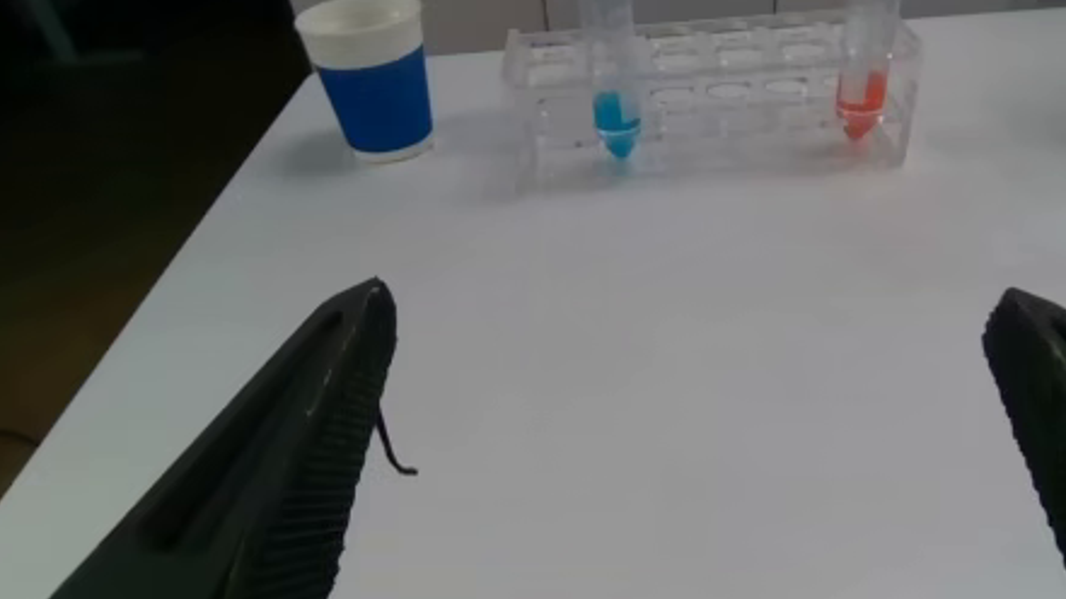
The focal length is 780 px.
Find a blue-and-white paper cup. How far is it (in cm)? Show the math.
Location: (385, 71)
Endpoints: (323, 82), (424, 72)
Size in the image = √((424 - 323)² + (82 - 72)²) = 101 px
Real size ≈ 6.3 cm
Depth = focal length · real size / size in the image = 780 · 6.3 / 101 = 48.7 cm
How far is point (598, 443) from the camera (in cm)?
32.5
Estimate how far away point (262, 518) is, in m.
0.076
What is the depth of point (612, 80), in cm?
45.4
